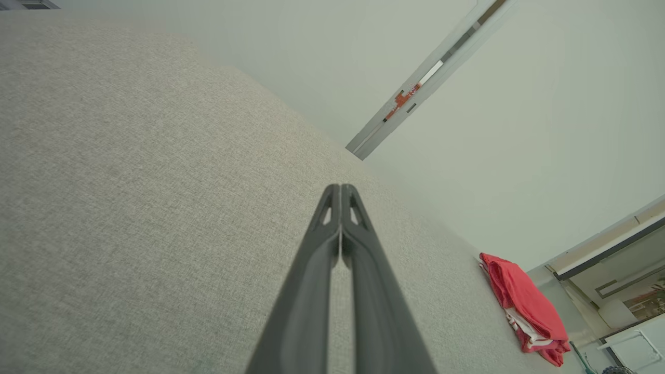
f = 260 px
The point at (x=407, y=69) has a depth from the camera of 71.7 cm.
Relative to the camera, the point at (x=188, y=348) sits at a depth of 15.7 cm.
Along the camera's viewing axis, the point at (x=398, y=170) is 88.2 cm out.
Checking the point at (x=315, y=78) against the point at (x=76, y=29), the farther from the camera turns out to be the point at (x=315, y=78).
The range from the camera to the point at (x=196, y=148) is 25.3 cm.
